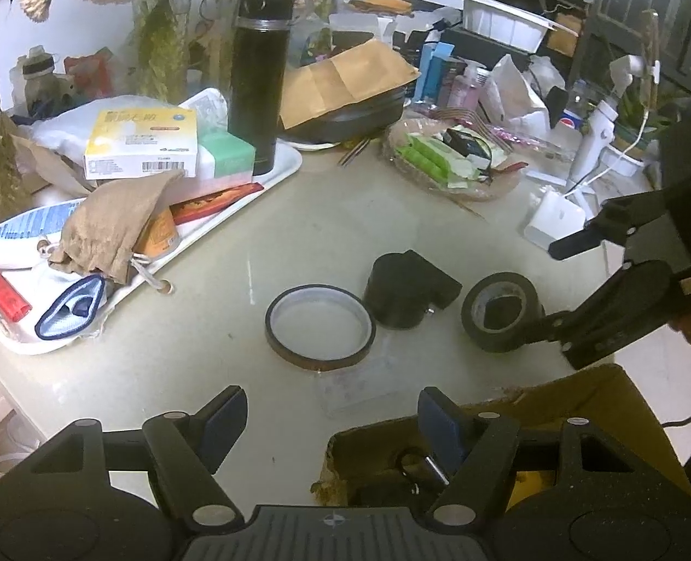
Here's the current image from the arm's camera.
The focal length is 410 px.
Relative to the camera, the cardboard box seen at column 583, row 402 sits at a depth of 28.1 centimeters.
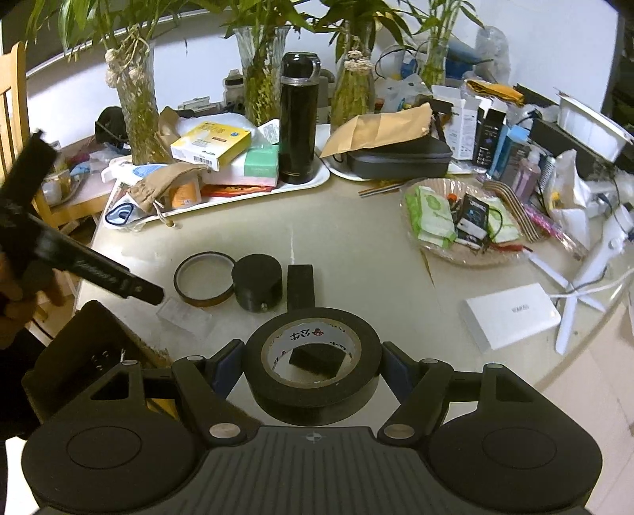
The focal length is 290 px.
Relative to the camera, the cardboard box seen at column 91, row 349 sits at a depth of 24.8 centimeters.
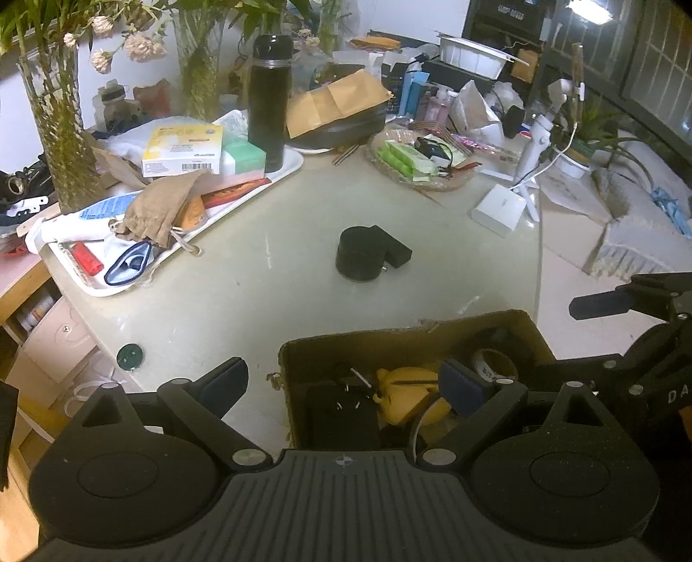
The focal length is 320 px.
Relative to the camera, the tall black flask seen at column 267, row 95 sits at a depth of 42.4 centimeters.
